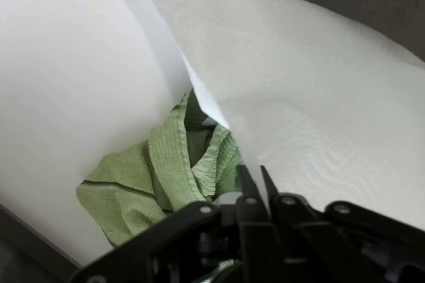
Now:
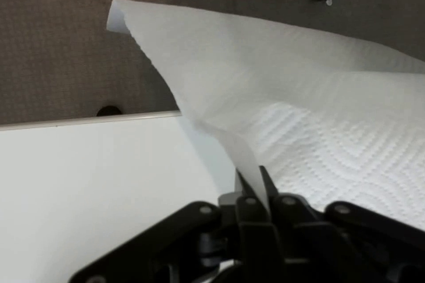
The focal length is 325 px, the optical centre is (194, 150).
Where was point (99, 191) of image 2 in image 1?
[23, 24]
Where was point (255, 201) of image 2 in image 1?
on the gripper
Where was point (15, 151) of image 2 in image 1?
out of view
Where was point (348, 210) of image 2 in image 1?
on the gripper
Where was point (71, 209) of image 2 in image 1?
out of view
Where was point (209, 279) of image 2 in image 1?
on the gripper
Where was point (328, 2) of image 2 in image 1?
out of view
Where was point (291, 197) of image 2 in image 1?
on the gripper
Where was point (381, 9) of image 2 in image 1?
[396, 10]
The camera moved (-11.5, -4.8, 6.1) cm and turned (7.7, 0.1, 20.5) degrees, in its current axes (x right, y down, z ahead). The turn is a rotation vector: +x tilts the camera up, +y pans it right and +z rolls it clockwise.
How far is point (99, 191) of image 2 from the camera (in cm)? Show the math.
Same point in image 1: (23, 24)
Lens distortion: small
Corrected for the turn = (23, 24) rotated by (-7.7, -0.1, -20.5) degrees = (2, 136)
Shift in x = 2 - 99 = -97 px
Pixels from centre = 2 - 194 = -192 px
Depth = (focal length × move right - pixels from centre × move ahead) / shift = (325 × (-11.5) - (-192) × 6.1) / (-97) = (-3737.5 - (-1171.2)) / (-97) = -2566.3 / (-97) = 26.5 cm
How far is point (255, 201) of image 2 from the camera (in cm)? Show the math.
Same point in image 1: it moves with the camera, so can't triangulate
Estimated depth ≈ 12.6 cm
